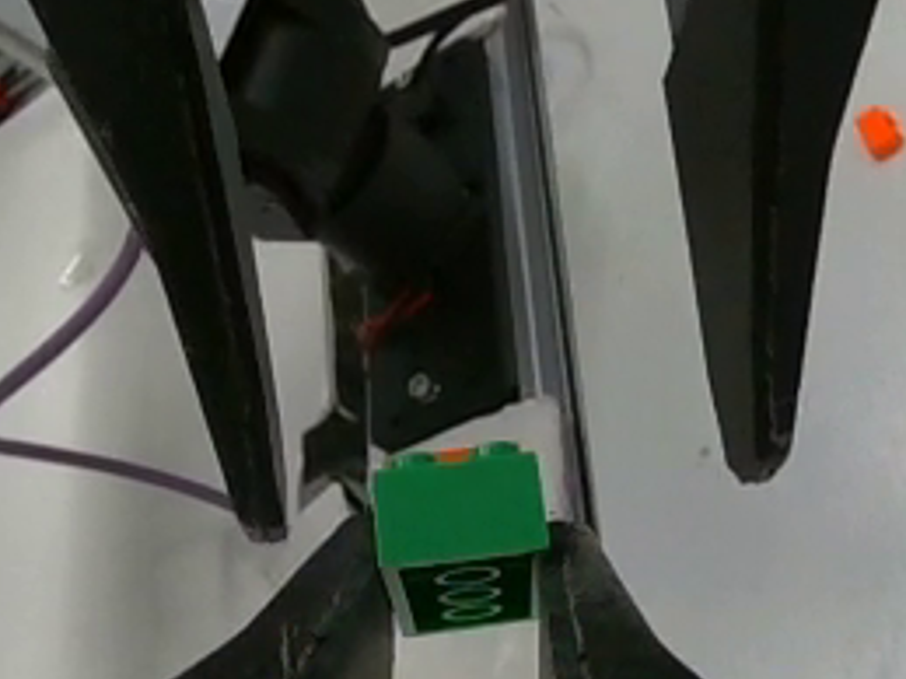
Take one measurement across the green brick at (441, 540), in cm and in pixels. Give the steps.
Actual size: about 1.6 cm
Opposite edges: (377, 549), (548, 527)
Apparent size = sqrt((548 - 377)^2 + (549 - 527)^2) = 172 px
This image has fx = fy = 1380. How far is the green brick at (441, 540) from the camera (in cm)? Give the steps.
Distance = focal length * actual size / apparent size = 1380 * 1.6 / 172 = 12.8 cm
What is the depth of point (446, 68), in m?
0.640
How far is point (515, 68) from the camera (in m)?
0.616
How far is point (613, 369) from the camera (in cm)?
51.4
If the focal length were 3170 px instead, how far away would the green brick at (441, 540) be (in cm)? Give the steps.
Distance = focal length * actual size / apparent size = 3170 * 1.6 / 172 = 29.5 cm
